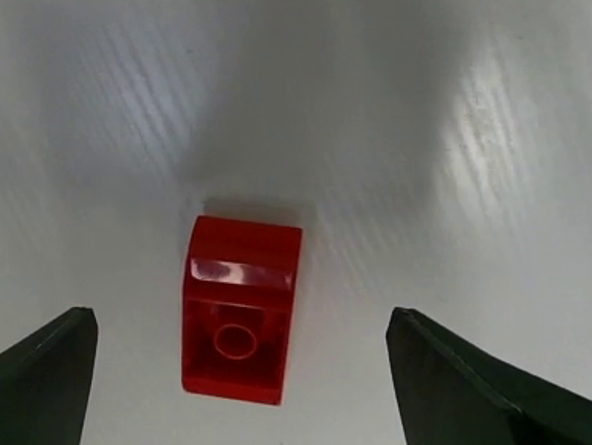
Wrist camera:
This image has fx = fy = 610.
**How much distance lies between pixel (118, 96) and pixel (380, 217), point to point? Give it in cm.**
8.2

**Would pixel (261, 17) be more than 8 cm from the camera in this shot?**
yes

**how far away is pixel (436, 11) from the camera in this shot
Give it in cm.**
15.2

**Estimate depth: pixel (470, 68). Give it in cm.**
15.8

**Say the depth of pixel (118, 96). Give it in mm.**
167

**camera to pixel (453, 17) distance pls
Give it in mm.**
153

